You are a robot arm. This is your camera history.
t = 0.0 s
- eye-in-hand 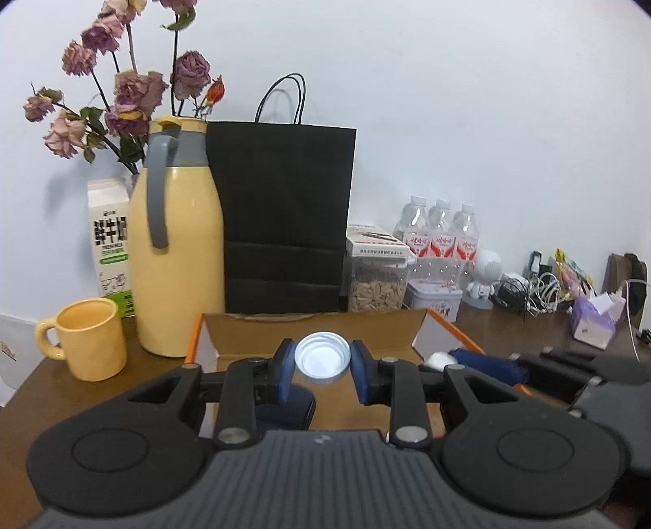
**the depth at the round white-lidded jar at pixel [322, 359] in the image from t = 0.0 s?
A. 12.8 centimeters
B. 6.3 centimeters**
A

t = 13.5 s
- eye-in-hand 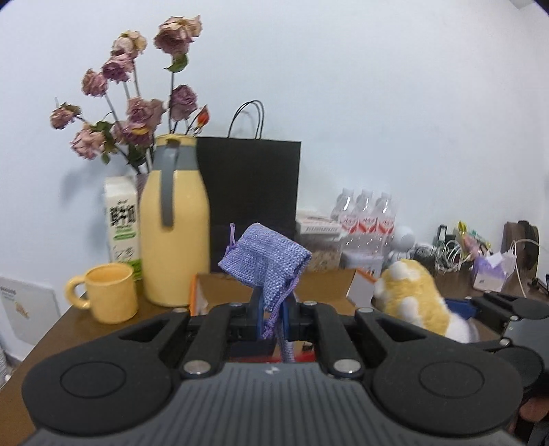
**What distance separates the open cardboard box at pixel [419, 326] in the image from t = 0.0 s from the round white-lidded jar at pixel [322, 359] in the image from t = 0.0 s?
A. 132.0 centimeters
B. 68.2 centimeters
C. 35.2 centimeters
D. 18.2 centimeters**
C

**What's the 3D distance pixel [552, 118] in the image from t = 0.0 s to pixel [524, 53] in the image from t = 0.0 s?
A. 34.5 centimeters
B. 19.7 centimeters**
B

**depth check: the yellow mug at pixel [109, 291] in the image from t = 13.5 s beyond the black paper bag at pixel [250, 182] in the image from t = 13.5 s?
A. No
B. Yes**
A

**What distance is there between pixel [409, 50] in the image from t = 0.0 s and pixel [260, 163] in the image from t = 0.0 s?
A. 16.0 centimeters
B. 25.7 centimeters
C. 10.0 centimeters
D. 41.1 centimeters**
D

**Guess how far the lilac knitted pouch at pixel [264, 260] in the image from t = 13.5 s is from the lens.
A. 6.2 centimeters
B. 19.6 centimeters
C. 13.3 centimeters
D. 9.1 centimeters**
C

